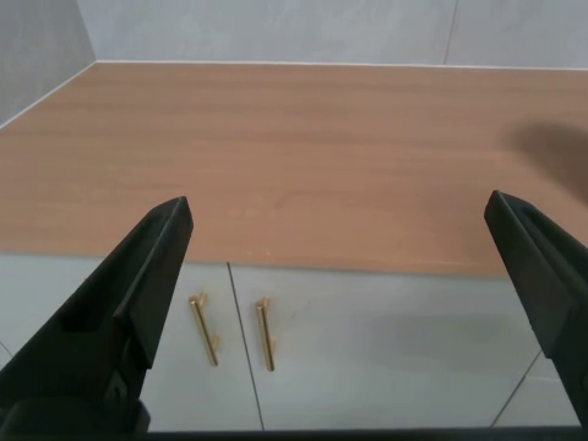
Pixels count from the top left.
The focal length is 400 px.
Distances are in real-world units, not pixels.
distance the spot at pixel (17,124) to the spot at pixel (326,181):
54 cm
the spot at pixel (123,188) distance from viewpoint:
53 cm
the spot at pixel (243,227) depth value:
46 cm
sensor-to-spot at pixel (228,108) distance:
72 cm
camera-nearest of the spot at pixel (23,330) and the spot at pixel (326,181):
The spot at pixel (326,181)
